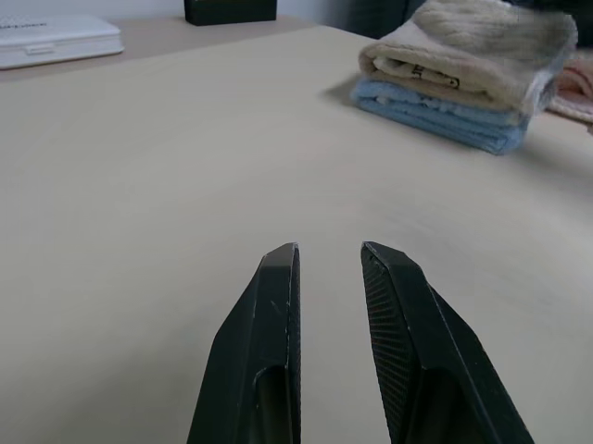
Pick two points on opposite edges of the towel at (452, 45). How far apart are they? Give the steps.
True size: about 14.9 cm
Endpoints: (392, 33), (560, 68)
Size in pixels = sqrt((560 - 392)^2 + (68 - 33)^2) = 172 px
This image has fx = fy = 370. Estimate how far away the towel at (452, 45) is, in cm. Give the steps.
Distance from the camera = focal length * true size / size in pixels = 370 * 14.9 / 172 = 32.1 cm
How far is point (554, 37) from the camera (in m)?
0.303
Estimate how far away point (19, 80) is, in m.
0.361
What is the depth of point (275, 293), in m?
0.071
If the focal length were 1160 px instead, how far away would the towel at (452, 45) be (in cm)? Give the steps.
Distance from the camera = focal length * true size / size in pixels = 1160 * 14.9 / 172 = 100.5 cm
